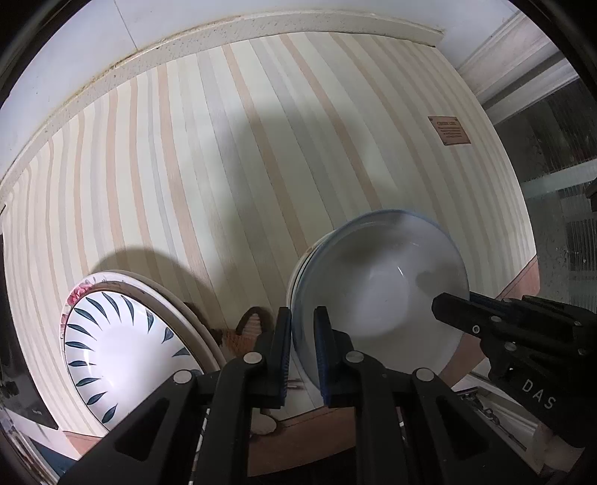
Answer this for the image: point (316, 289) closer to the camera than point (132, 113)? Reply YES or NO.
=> YES.
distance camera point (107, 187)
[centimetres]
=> 17.7 cm.
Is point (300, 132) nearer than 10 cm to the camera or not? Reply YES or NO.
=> NO.
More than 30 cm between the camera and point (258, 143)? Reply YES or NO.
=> NO.
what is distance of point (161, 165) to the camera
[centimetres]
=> 18.7 cm.
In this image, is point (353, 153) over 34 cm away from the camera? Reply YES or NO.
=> NO.
